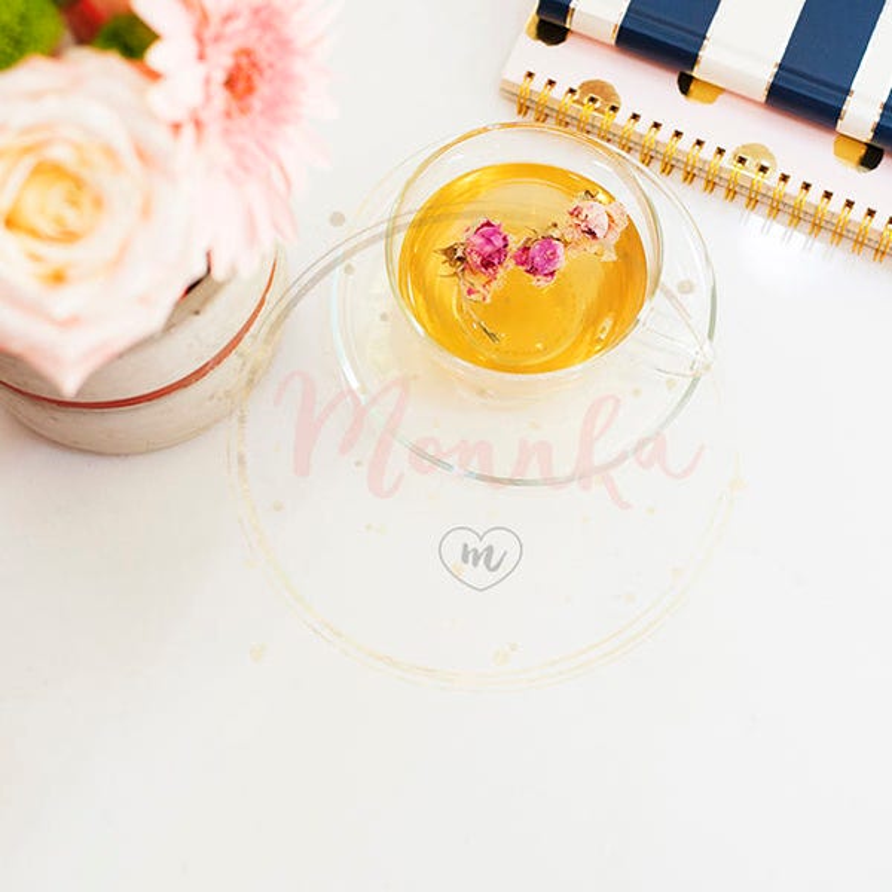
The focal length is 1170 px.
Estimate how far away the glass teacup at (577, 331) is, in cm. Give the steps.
Opposite edges: (334, 303), (717, 303)
Real size ≈ 20.5 cm
Size in pixels = 717 - 334 = 383 px
Distance = focal length × real size / size in pixels = 1170 × 20.5 / 383 = 62.6 cm
